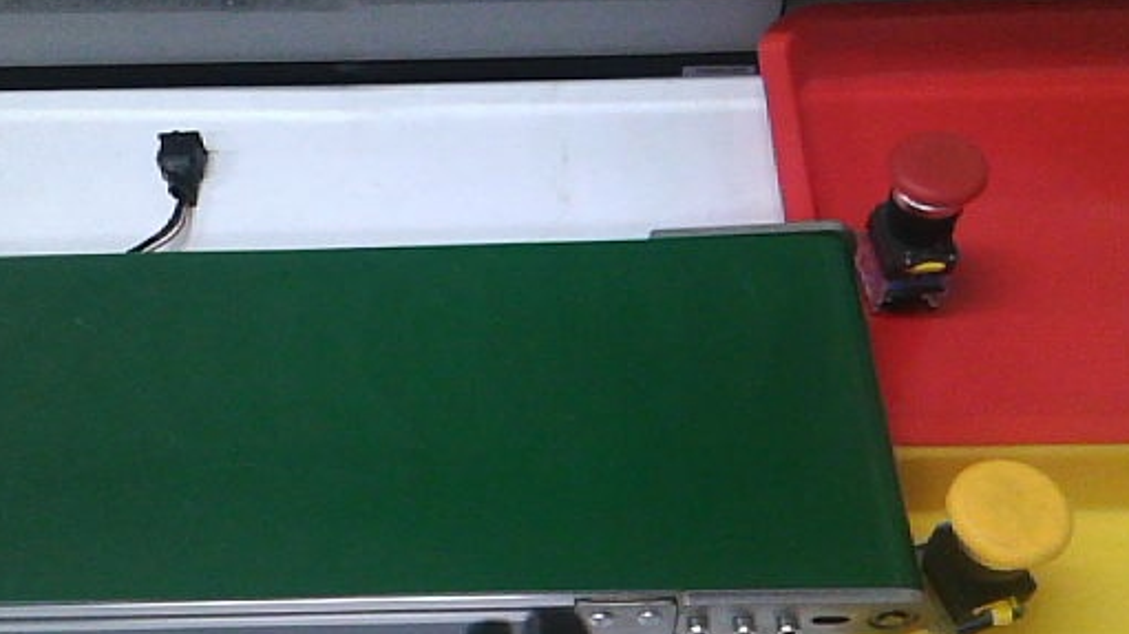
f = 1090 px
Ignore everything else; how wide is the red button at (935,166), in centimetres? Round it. 4 centimetres
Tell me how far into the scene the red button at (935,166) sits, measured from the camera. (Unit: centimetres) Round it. 43 centimetres
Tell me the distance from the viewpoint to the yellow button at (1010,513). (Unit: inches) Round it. 14 inches
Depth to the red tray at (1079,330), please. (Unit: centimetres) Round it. 47 centimetres
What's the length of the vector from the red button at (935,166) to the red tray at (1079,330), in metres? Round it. 0.11 metres
